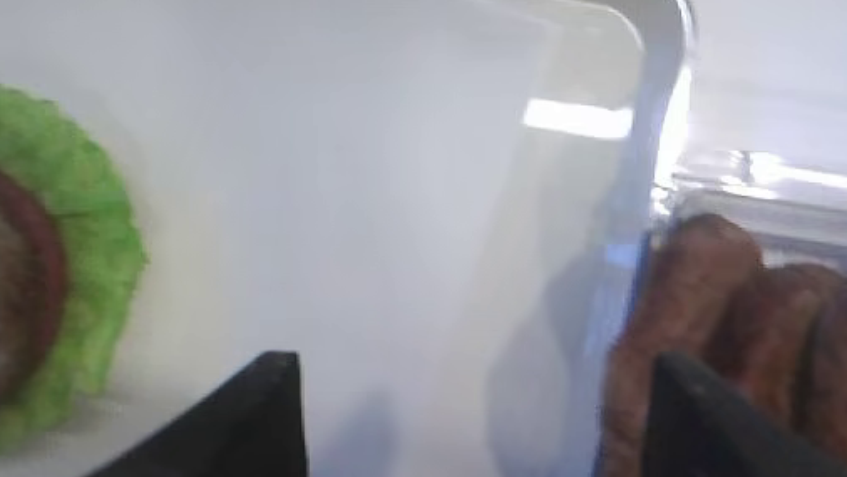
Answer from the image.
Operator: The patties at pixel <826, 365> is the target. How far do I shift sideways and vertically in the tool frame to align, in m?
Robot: right by 0.089 meters, down by 0.037 meters
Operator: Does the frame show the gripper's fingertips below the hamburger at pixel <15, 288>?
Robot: yes
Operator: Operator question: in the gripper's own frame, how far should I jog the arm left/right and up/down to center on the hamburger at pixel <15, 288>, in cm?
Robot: left by 12.8 centimeters, down by 2.8 centimeters
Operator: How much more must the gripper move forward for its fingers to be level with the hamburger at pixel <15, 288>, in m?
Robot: roughly 0.106 meters
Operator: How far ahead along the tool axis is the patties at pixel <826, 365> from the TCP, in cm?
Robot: roughly 7.8 centimeters
